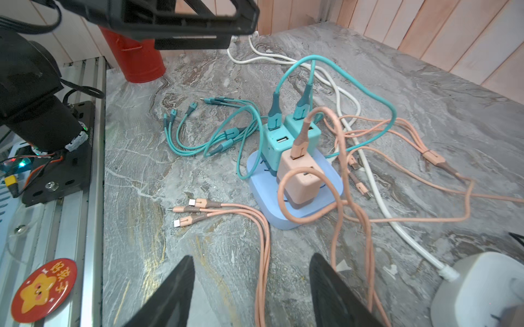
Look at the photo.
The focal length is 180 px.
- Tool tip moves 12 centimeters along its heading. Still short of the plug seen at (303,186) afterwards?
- no
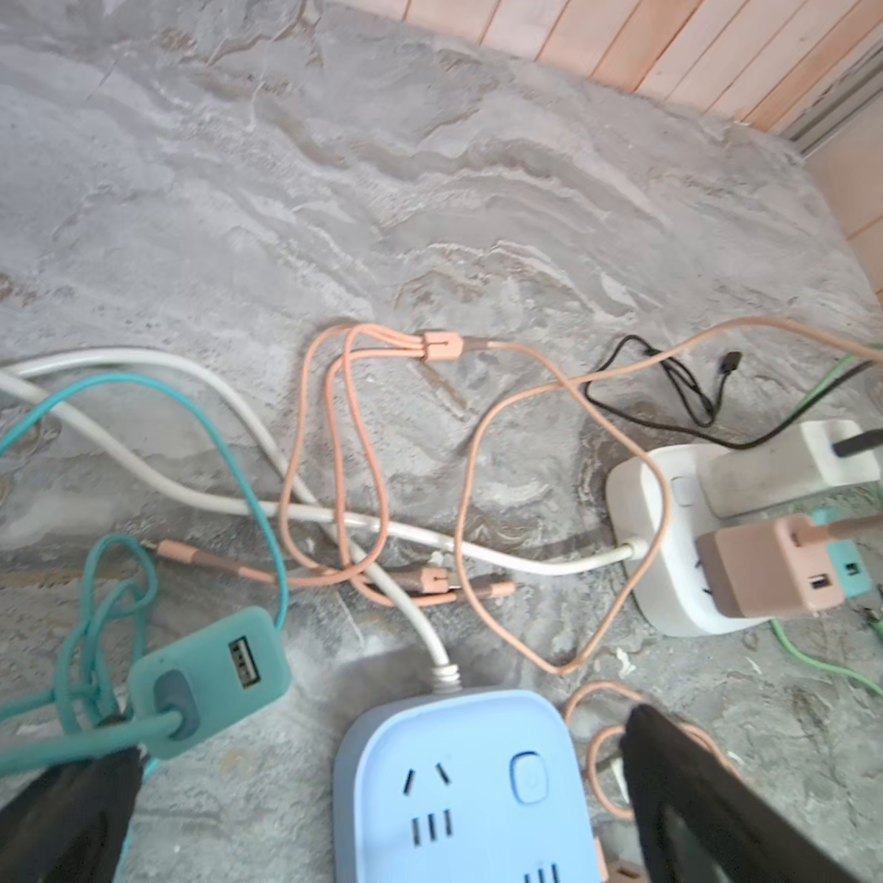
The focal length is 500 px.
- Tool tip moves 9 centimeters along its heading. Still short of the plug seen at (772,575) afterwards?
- yes
